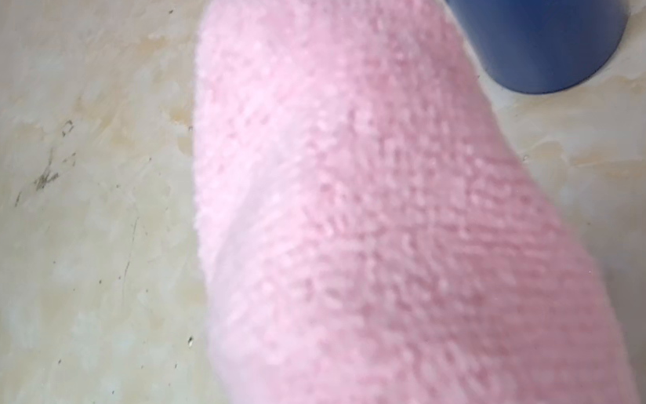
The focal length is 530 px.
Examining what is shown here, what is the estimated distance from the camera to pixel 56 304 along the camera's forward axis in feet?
1.209

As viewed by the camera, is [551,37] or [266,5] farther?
[551,37]

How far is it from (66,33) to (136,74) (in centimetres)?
14.1

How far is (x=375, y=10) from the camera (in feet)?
0.223

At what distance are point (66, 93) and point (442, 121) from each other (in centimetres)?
46.2

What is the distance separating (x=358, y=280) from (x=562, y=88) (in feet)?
0.628

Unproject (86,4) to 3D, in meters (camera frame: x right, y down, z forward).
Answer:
(-0.214, -0.171, 0.495)

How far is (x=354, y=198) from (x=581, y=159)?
17.6 centimetres

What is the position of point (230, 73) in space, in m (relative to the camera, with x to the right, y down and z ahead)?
(-0.012, -0.016, 0.069)

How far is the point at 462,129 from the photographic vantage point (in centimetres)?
6.5

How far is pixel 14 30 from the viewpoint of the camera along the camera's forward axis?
1.849 ft

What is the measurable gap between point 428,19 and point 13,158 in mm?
484

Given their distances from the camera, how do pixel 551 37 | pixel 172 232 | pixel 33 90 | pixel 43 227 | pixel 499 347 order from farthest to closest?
1. pixel 33 90
2. pixel 43 227
3. pixel 172 232
4. pixel 551 37
5. pixel 499 347

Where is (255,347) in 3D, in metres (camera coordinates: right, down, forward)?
(-0.007, 0.014, 0.059)

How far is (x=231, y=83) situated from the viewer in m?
0.069

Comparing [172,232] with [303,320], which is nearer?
[303,320]

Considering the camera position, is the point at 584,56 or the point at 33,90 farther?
the point at 33,90

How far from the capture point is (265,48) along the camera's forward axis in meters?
0.066

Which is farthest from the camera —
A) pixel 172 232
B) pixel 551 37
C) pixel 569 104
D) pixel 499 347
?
pixel 172 232

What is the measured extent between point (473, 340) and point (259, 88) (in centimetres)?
3.7

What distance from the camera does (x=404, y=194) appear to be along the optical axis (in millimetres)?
60

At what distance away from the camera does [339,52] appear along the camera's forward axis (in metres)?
0.064

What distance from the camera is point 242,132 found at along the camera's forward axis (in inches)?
2.69
